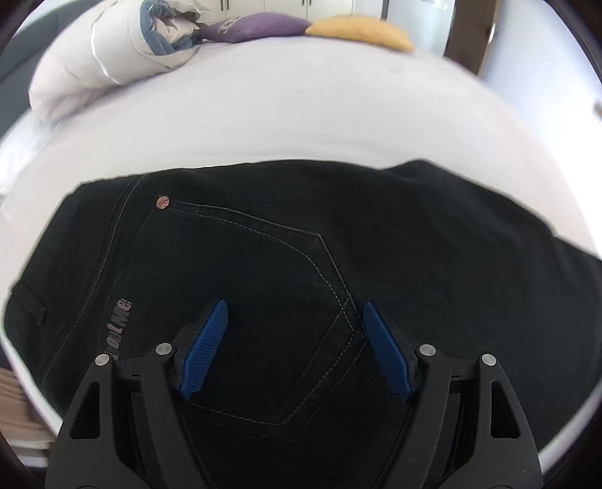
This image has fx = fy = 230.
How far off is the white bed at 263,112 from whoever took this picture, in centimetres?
31.3 centimeters
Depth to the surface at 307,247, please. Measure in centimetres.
14.1 centimeters
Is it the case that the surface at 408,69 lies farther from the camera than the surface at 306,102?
Yes
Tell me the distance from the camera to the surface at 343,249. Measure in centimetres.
14.1 centimeters
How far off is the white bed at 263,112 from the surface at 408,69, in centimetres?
60.8 centimeters
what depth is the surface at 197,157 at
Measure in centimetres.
25.6 centimeters
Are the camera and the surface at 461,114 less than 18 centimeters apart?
No
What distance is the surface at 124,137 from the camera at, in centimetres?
30.6 centimeters
